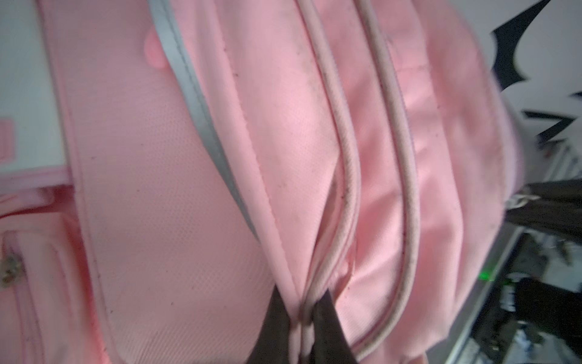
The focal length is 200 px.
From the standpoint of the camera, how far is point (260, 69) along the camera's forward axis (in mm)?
70

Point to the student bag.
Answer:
(164, 188)

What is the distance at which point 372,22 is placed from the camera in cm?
7.7

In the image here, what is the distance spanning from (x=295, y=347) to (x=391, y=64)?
3.98 inches

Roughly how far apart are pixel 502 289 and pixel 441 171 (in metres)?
0.391

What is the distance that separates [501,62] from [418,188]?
0.515 m

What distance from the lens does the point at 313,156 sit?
76 mm

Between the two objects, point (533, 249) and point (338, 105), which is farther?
point (533, 249)

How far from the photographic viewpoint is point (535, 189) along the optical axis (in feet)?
0.288

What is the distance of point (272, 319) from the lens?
68 millimetres

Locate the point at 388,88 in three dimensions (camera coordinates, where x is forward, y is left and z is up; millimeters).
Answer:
(78, -35, 31)

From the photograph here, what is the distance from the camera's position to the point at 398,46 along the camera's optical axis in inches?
3.31

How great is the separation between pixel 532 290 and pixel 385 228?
0.404 m

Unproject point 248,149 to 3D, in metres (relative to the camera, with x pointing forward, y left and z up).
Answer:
(0.072, 0.018, 0.008)

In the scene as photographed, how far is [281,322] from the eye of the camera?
67mm

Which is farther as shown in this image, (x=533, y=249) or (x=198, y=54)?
(x=533, y=249)

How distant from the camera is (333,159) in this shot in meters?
0.077
